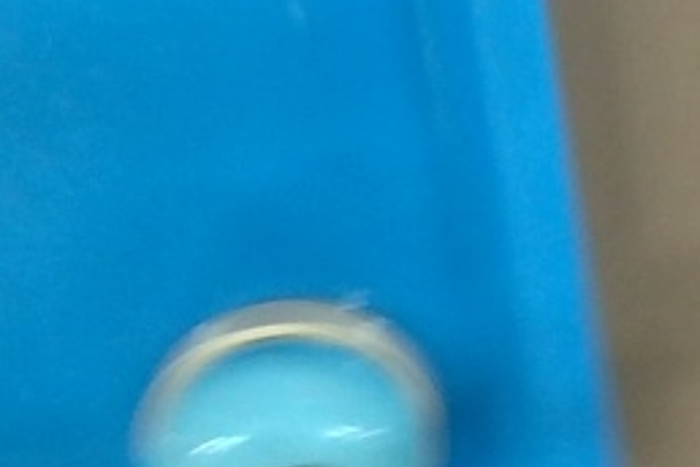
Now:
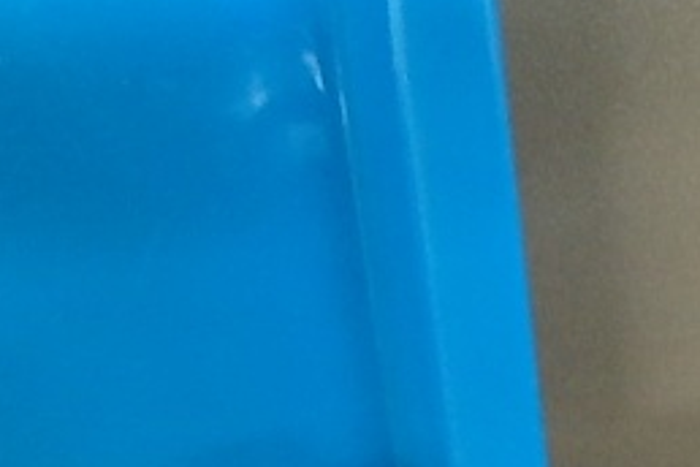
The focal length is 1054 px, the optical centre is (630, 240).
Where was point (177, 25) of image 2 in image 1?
out of view
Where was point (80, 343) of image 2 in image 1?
[229, 55]
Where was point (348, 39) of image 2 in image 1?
out of view
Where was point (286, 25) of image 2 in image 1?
out of view
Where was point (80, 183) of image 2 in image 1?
out of view
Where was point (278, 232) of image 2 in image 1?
out of view
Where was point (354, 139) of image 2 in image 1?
out of view
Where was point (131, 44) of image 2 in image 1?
out of view
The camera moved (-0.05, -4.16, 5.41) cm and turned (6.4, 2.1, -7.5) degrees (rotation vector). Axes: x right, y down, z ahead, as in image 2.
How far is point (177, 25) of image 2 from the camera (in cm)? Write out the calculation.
Match in image 1: out of view, so can't triangulate
Depth ≈ 15.5 cm
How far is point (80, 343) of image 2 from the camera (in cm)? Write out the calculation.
Match in image 1: (229, 55)
Lens distortion: small
With the camera's turn undone = (229, 55) rotated by (-6.4, -2.1, 7.5) degrees = (211, 120)
Shift in y = 120 − 343 = -223 px
Pixels from centre = 120 − 240 = -120 px
Depth = (focal length × move down − pixels from centre × move ahead) ÷ shift = (1054 × (-4.16) − (-120) × 5.41) ÷ (-223) = (-4384.64 − (-649.2)) ÷ (-223) = -3735.44 ÷ (-223) = 16.8 cm
